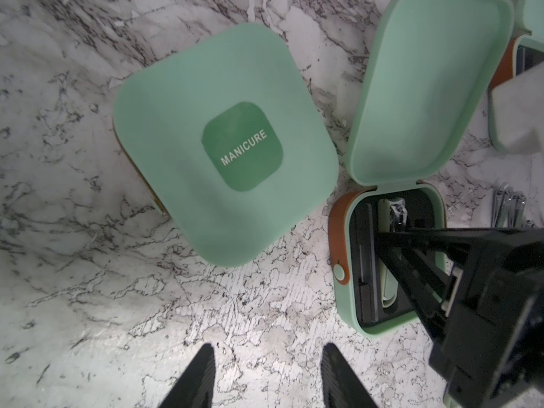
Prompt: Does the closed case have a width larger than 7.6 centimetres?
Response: yes

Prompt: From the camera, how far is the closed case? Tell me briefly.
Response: It's roughly 12.7 centimetres from the lens.

